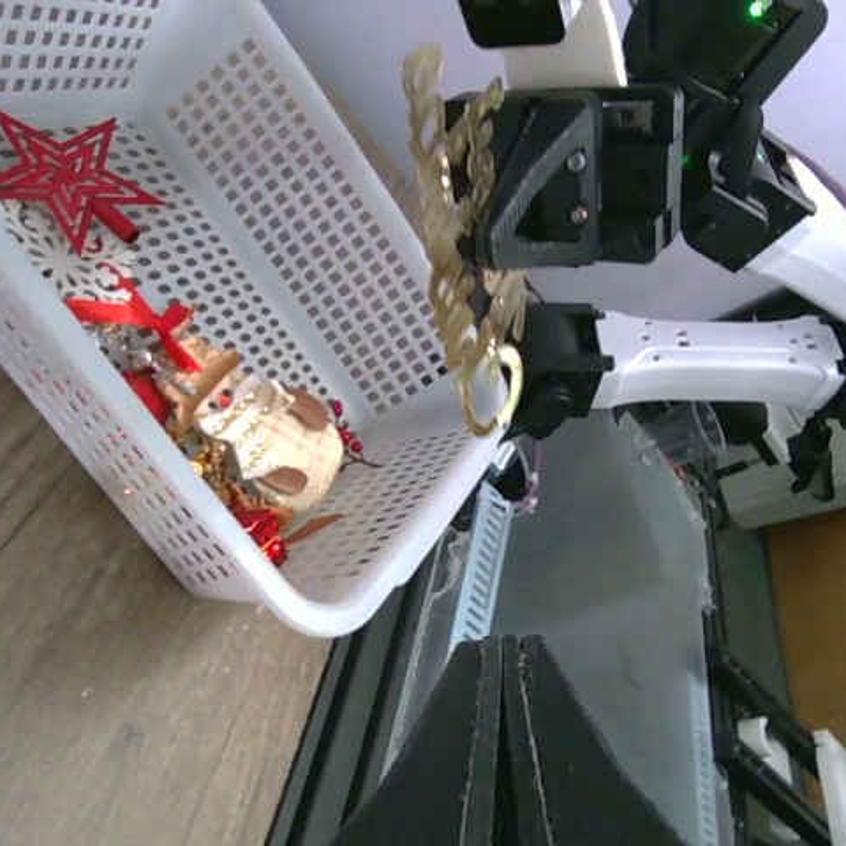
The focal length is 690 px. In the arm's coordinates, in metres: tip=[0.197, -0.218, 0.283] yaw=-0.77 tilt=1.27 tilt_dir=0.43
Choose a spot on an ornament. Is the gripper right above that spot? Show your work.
Ornament: pixel (64, 175)
Where the gripper would land: left of the image
Offset right in the image ~ -0.070 m (measured in the arm's xy plane; from this camera angle, the point appears right of the landing spot)
Offset up in the image ~ 0.307 m
Image right, in the arm's axes = (cos(yaw), sin(yaw)) = (cos(-0.77), sin(-0.77)) = (0.718, -0.696)
Image up, in the arm's axes = (-sin(yaw), cos(yaw)) = (0.696, 0.718)
Move = offset right * image right + offset up * image up = -0.070 * (0.718, -0.696) + 0.307 * (0.696, 0.718) = (0.163, 0.269) m
New position = tip + move = (0.197, -0.218) + (0.163, 0.269) = (0.360, 0.051) m
Distance to move = sqrt(0.163**2 + 0.269**2) = 0.315 m
Lined up (within 0.02 m)? 0.315 >= 0.02, so no
